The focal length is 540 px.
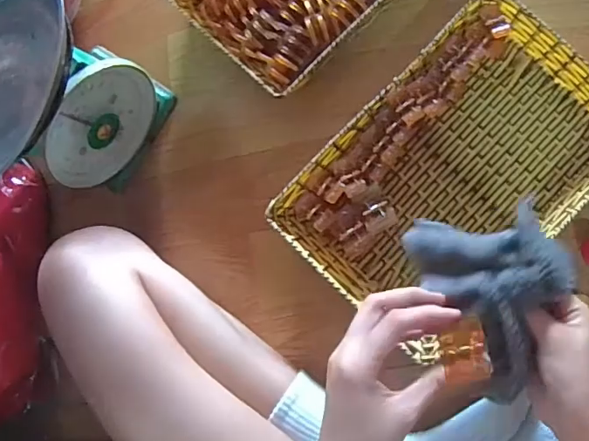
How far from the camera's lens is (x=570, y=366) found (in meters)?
0.33

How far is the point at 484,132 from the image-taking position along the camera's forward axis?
504mm

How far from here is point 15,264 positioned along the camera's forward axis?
1.783 feet

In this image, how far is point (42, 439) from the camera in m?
0.59

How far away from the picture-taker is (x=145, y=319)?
0.45 metres

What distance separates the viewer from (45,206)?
59.7 centimetres

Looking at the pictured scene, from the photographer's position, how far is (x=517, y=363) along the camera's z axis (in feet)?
1.17

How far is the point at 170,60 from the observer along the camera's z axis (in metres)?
0.59
